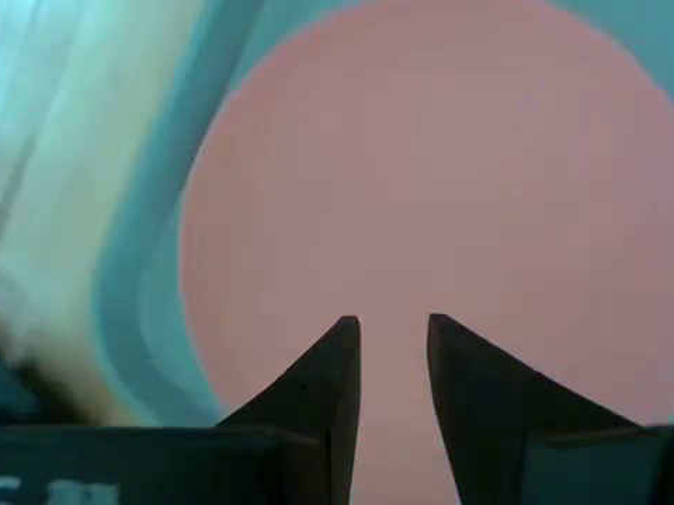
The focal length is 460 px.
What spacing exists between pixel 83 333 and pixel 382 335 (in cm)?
23.6

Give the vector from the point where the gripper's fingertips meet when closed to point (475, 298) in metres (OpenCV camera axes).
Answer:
(0.055, 0.002, 0.110)

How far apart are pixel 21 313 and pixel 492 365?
405mm

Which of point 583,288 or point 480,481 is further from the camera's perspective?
point 583,288

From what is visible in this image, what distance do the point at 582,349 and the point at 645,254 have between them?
49 mm

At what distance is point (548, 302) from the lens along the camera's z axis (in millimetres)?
206

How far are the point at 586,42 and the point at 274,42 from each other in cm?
16.2

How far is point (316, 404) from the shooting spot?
0.06 meters

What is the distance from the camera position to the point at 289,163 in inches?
10.17

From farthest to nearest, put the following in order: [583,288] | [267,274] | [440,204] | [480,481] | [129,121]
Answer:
[129,121]
[267,274]
[440,204]
[583,288]
[480,481]

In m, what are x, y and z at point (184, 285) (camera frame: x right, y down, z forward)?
(-0.097, 0.021, 0.291)

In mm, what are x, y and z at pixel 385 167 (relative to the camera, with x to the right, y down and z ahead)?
(25, -44, 235)

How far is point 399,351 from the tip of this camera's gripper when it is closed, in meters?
0.13

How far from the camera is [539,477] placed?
5.0cm

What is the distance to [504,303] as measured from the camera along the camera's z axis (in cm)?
21.4

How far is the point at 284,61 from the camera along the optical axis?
26.0 centimetres

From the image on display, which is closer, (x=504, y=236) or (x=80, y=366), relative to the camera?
(x=504, y=236)

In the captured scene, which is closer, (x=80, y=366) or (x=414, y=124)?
(x=414, y=124)

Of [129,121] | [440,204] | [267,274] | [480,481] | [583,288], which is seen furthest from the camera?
[129,121]

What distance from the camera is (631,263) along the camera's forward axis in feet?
0.63

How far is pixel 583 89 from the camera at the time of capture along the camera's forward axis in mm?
198

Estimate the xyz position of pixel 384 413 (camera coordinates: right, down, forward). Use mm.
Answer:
(25, 85, 238)

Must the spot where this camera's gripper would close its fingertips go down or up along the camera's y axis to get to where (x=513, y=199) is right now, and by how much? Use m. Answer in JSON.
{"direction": "up", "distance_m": 0.045}

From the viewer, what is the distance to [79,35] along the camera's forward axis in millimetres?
338

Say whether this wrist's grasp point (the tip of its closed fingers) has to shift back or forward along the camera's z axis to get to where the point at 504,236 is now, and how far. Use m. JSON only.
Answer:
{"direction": "forward", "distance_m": 0.104}

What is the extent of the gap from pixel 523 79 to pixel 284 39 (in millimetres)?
134

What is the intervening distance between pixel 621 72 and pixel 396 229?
0.12 meters
